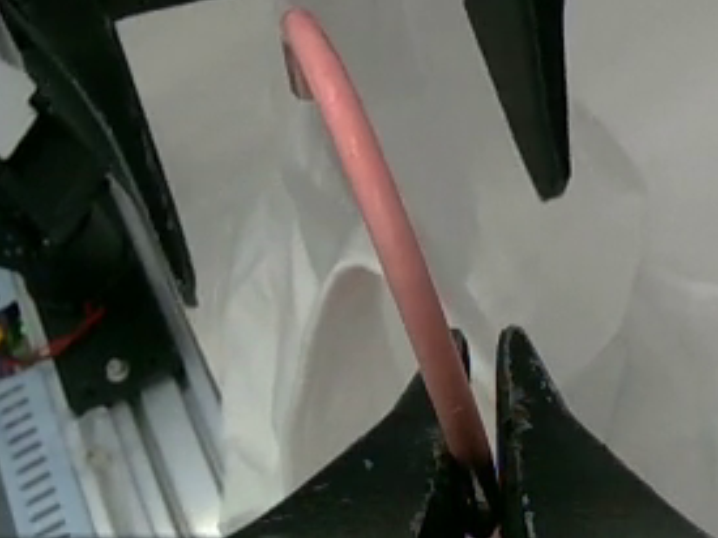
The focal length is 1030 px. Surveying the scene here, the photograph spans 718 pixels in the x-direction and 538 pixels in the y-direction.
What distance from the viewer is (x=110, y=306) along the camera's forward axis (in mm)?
675

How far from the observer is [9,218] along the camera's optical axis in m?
0.590

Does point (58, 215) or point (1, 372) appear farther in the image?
point (1, 372)

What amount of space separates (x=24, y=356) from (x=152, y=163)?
49.9 centimetres

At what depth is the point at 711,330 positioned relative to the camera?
0.587 m

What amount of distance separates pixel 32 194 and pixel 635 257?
0.347m

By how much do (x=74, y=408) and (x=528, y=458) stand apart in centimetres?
58.2

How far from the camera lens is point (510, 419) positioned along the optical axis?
10.8 centimetres

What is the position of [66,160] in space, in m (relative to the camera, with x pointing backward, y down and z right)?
(-0.594, -0.061, -0.160)

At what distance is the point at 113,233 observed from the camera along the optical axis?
2.192 feet

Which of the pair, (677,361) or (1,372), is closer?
(677,361)

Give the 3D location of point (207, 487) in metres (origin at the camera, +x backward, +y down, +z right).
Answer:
(-0.605, 0.123, -0.083)

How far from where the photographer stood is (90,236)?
2.141ft

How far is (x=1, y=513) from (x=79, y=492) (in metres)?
0.046

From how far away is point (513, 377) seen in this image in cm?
12.2

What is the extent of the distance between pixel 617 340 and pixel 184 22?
0.443 meters

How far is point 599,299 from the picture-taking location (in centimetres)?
60.3

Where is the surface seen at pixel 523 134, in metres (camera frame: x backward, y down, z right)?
(-0.245, -0.033, 0.040)

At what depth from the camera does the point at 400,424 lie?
0.350 ft

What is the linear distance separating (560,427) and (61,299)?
1.982 feet
